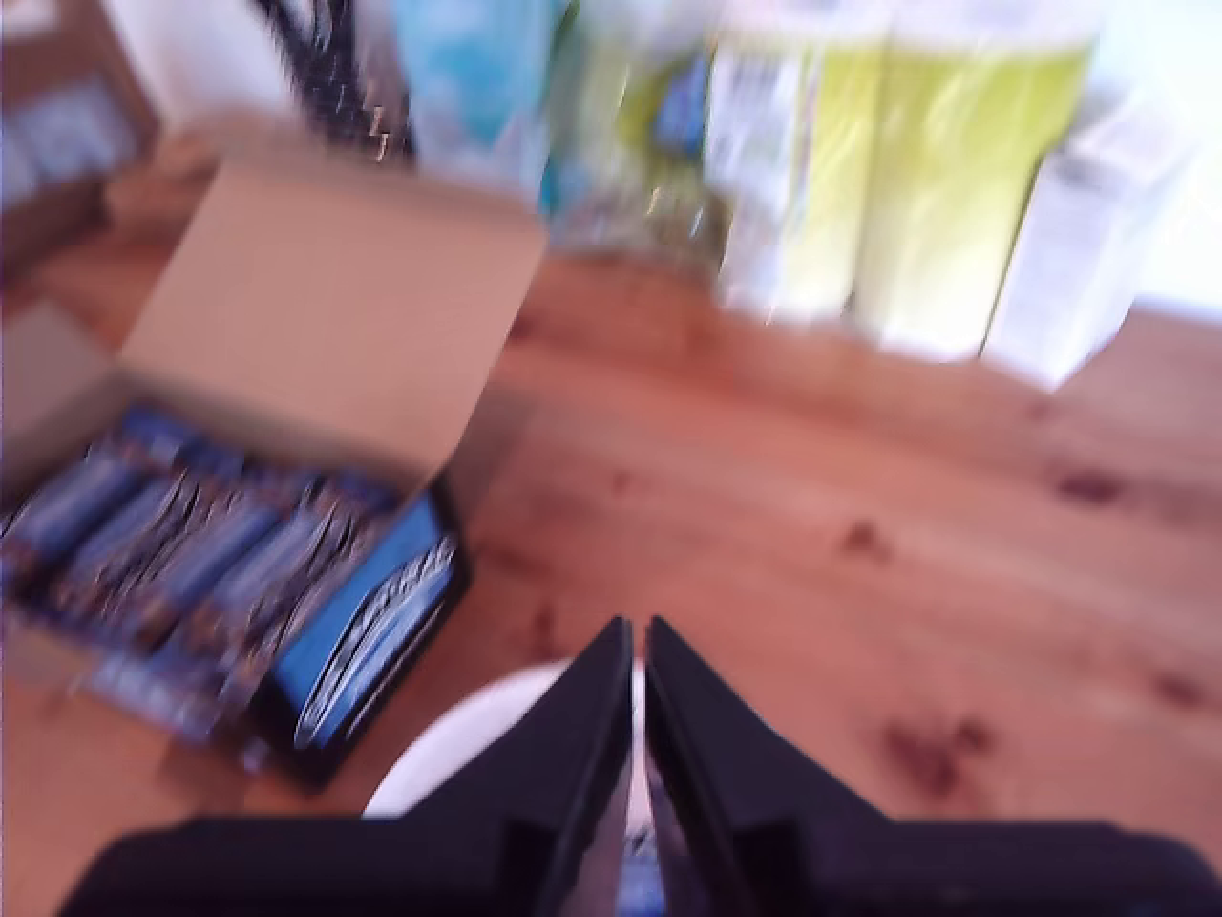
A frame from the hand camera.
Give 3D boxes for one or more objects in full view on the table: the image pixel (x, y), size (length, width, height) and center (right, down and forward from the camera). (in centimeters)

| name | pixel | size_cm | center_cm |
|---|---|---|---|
| light blue package | [361, 627] | [11.1, 1.0, 8.5] | [-10.8, 8.5, 41.2] |

